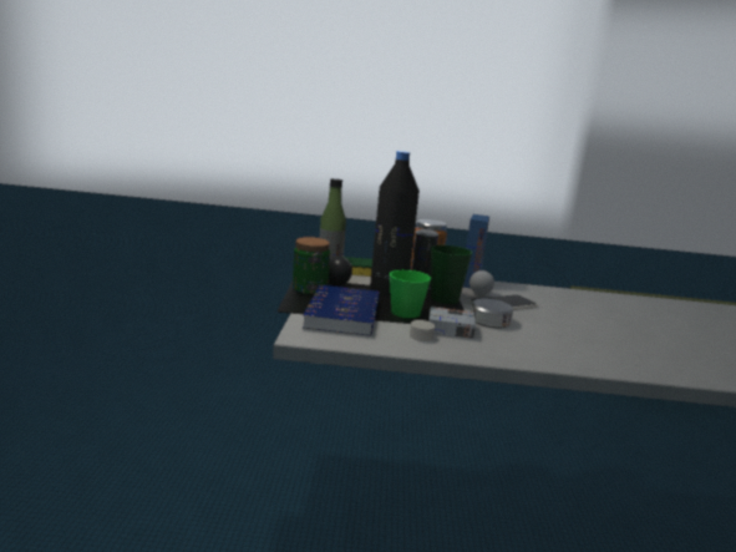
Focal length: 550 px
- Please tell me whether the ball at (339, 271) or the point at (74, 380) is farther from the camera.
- The point at (74, 380), it's more distant.
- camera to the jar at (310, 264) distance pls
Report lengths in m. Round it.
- Depth: 1.2 m.
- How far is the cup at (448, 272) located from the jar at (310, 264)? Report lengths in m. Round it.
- Around 0.3 m, point to point.
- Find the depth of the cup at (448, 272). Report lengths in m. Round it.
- Somewhere near 1.2 m.
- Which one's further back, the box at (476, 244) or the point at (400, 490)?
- The point at (400, 490) is deeper.
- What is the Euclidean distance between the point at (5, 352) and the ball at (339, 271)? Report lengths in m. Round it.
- The distance is about 1.8 m.
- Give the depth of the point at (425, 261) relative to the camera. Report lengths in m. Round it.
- The camera is 1.3 m from the point at (425, 261).
